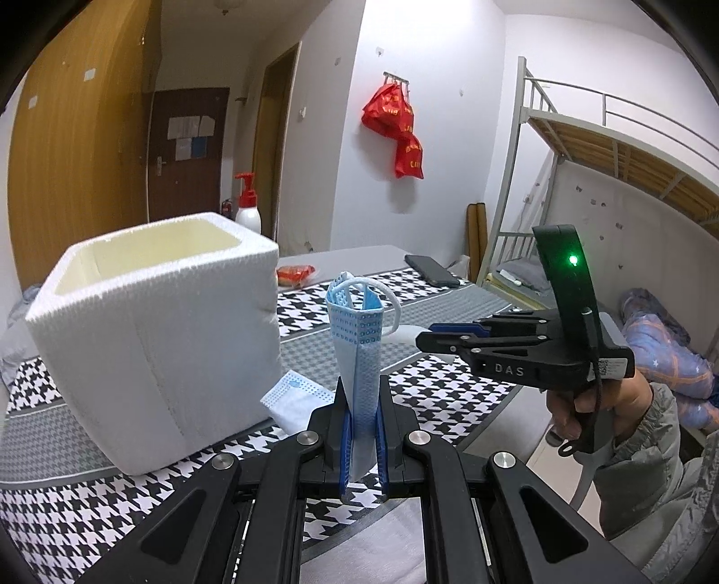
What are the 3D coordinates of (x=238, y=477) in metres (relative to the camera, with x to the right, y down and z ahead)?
(-0.036, 0.049, 0.065)

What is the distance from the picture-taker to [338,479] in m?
0.07

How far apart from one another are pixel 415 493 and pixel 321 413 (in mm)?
46

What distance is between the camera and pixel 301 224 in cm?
178.8

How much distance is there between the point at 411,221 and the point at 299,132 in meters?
1.03

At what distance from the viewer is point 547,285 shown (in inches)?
58.96

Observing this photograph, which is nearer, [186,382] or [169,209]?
[186,382]

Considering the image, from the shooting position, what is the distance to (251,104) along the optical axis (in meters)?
2.23

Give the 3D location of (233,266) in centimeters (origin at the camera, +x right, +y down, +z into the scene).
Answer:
(-7.8, -2.8, 15.4)

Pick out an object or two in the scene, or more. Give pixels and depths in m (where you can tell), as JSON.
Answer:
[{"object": "mask", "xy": [359, 341], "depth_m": 0.084}, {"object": "grey sleeve", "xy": [661, 457]}]

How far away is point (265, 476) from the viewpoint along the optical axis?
6.2 centimetres

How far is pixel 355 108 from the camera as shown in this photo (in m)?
1.19

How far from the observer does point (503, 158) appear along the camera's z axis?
1993mm

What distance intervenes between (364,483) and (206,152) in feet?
12.98

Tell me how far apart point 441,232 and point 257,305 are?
215.5cm

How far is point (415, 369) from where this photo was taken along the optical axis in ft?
1.09

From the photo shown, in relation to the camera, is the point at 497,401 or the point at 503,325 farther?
the point at 497,401

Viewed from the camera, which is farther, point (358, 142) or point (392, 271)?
point (358, 142)
